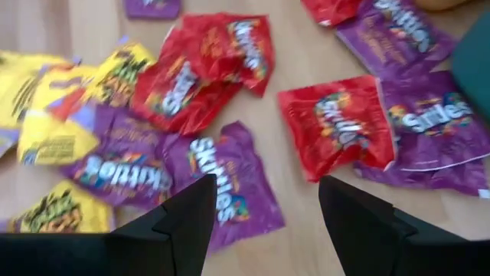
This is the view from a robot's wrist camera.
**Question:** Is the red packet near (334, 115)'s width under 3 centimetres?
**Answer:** No

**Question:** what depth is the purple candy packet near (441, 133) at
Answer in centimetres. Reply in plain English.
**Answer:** 16.4 centimetres.

